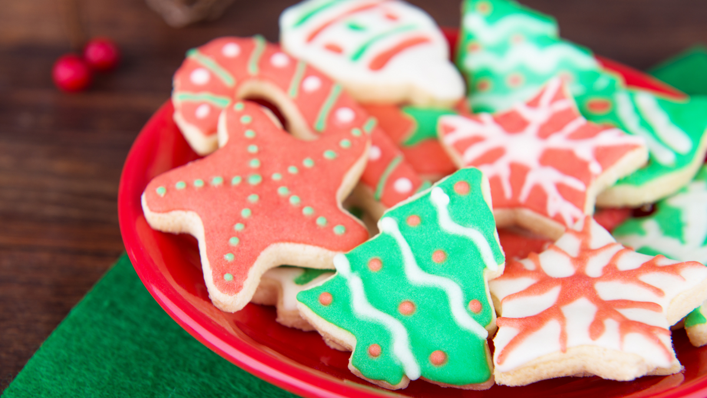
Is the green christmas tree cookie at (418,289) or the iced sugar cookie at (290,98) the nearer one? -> Going with the green christmas tree cookie.
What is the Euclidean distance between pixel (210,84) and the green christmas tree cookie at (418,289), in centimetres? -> About 10.9 centimetres, straight-line.
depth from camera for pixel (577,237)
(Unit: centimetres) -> 24.4 centimetres, roughly.
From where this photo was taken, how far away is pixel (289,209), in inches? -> Roughly 9.5 inches.
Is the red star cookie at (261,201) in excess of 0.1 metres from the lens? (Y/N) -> Y
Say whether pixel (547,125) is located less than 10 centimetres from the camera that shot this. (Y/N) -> N
